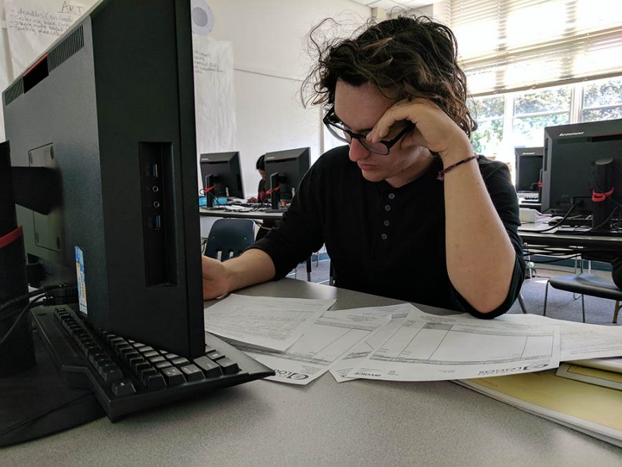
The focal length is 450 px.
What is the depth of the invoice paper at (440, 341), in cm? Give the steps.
Edge pixels: (363, 342), (560, 342)
Physical span ≈ 25.4 cm
Apparent span = 560 - 363 = 197 px
Depth = focal length × physical span / apparent span = 450 × 25.4 / 197 = 58.0 cm
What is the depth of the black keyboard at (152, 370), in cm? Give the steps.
Edge pixels: (38, 328), (272, 375)
Physical span ≈ 24.3 cm
Apparent span = √((272 - 38)² + (375 - 328)²) = 239 px
Depth = focal length × physical span / apparent span = 450 × 24.3 / 239 = 45.8 cm
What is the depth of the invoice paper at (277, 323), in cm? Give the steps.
Edge pixels: (204, 309), (321, 315)
Physical span ≈ 19.7 cm
Apparent span = √((321 - 204)² + (315 - 309)²) = 117 px
Depth = focal length × physical span / apparent span = 450 × 19.7 / 117 = 75.8 cm
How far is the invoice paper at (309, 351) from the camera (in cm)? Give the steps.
Edge pixels: (266, 378), (391, 315)
Physical span ≈ 19.5 cm
Apparent span = √((391 - 266)² + (378 - 315)²) = 140 px
Depth = focal length × physical span / apparent span = 450 × 19.5 / 140 = 62.7 cm
